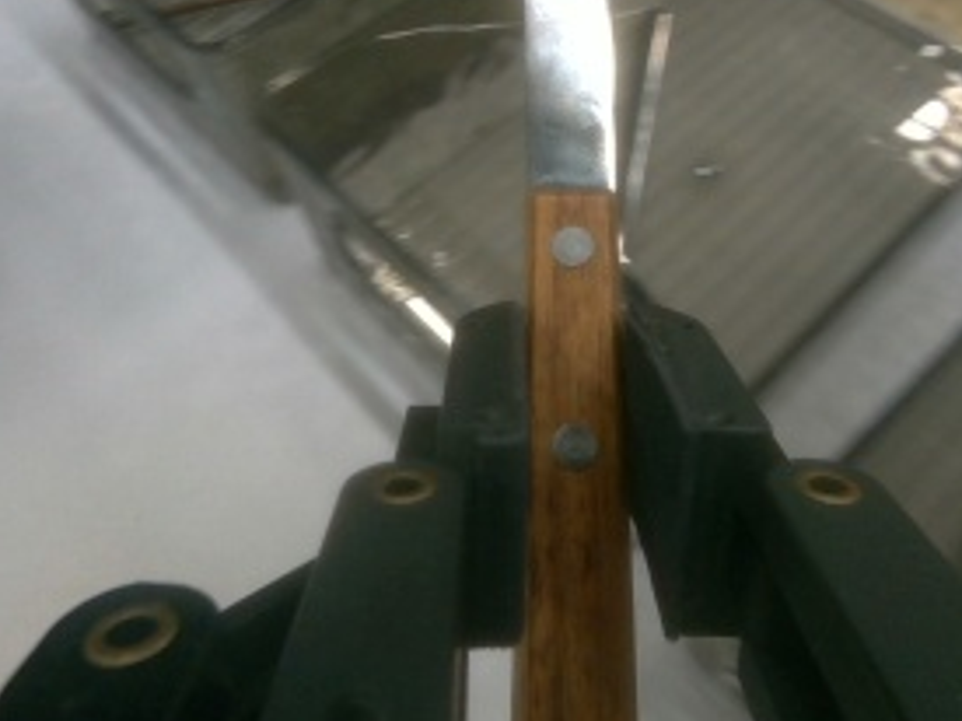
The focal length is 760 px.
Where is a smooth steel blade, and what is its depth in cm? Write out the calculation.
Pixel: (585, 110)
Edges: (526, 41), (609, 39)
Apparent size = sqrt((609 - 526)^2 + (41 - 39)^2) = 83 px
Physical size: about 1.1 cm
Depth = focal length * physical size / apparent size = 760 * 1.1 / 83 = 10.1 cm
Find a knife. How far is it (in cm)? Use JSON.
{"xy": [575, 652], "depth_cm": 7.9}
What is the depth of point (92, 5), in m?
0.301
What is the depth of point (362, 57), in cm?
23.7
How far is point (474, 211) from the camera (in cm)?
28.3
